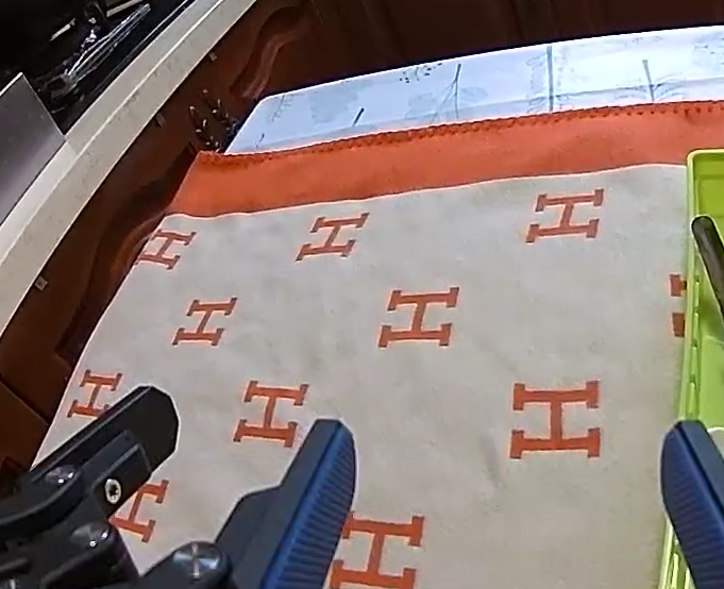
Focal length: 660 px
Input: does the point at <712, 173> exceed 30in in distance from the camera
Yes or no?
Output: no
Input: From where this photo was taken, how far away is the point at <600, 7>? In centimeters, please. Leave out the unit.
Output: 87.4
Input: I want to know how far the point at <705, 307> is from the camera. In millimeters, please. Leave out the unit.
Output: 303
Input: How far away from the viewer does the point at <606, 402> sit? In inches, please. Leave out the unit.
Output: 11.8
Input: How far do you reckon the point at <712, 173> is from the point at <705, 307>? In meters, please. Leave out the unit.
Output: 0.083
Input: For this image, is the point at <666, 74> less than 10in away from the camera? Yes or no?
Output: no
